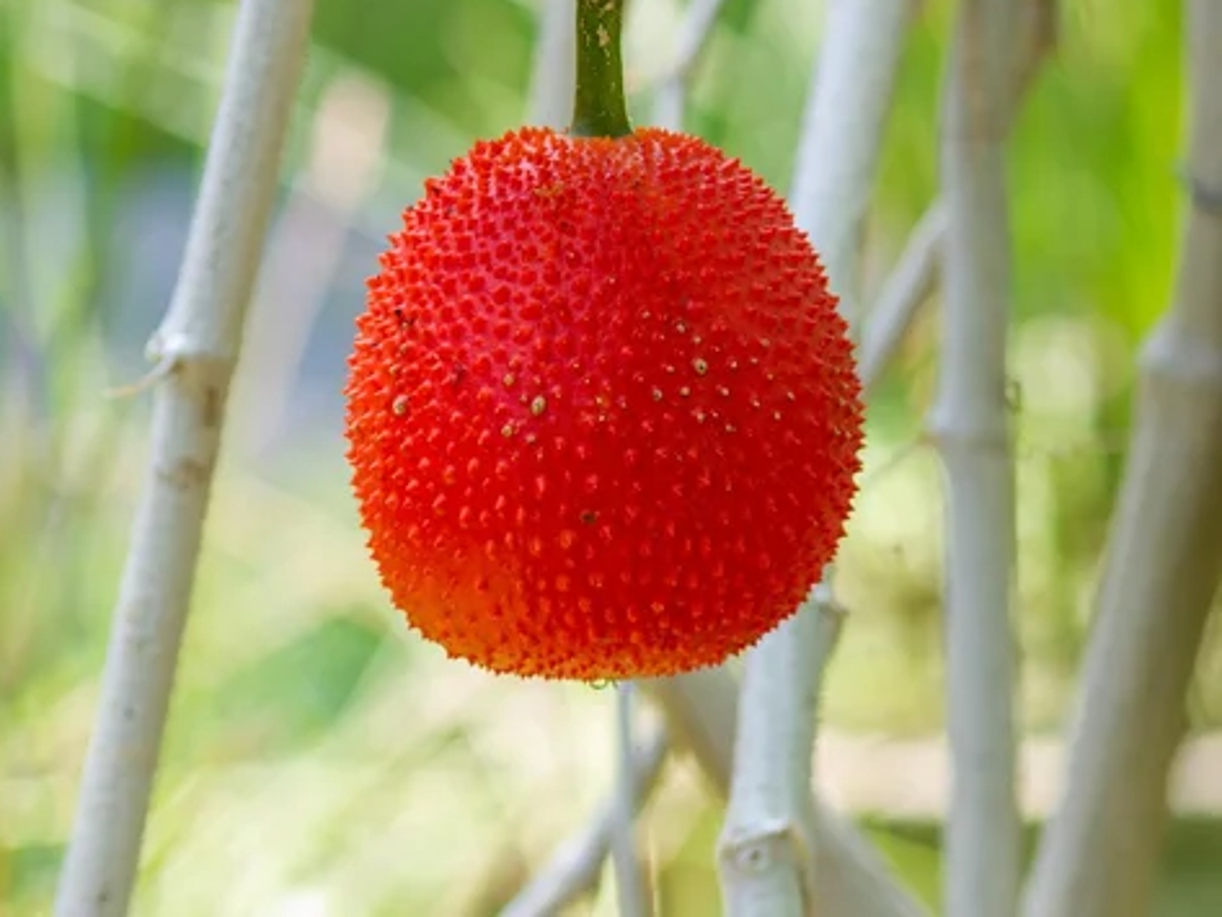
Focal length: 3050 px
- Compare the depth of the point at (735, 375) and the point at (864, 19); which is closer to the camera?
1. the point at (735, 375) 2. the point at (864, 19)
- 1
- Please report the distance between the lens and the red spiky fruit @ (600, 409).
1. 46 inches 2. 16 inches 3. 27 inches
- 3
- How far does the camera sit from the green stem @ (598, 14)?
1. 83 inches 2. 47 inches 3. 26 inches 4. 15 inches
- 3
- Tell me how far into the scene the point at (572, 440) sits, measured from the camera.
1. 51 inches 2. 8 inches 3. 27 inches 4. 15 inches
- 3
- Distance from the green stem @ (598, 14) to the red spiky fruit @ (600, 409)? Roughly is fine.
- 4 inches.
